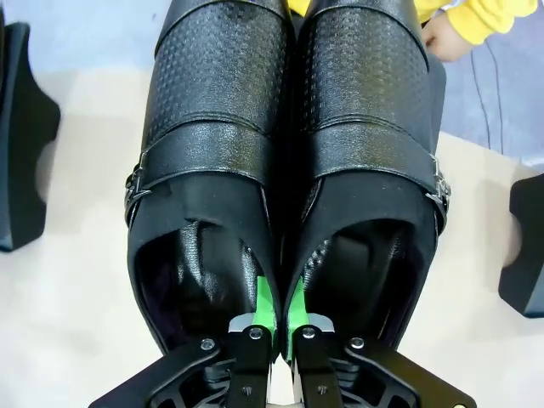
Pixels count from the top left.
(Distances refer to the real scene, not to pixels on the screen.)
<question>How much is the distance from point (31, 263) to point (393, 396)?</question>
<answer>42.3 centimetres</answer>
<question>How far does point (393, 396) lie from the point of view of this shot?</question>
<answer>7.8 centimetres</answer>
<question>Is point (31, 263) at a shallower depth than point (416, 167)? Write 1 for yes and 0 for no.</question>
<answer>0</answer>
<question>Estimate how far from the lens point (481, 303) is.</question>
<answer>33.6 centimetres</answer>
